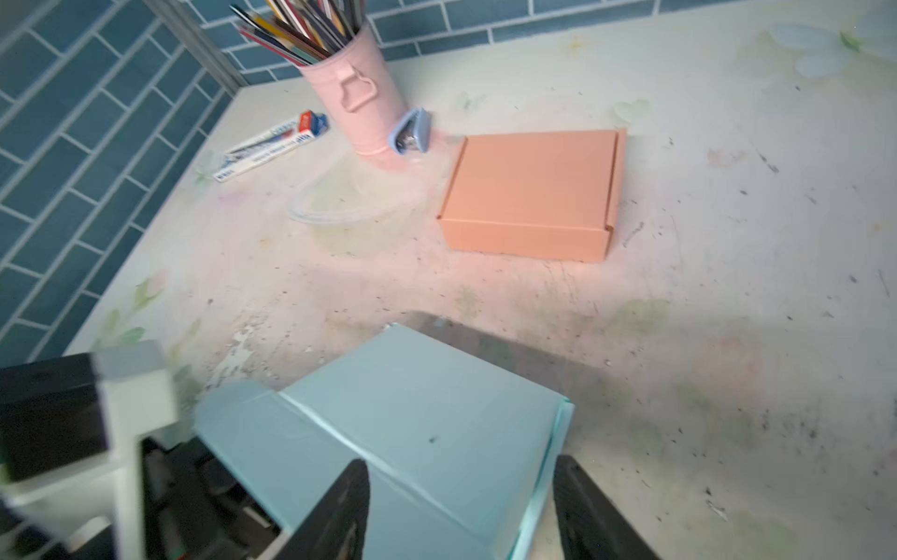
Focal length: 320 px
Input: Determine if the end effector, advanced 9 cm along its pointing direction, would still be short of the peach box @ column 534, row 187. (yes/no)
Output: yes
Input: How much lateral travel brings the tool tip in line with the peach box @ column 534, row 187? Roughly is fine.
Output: Around 7 cm to the right.
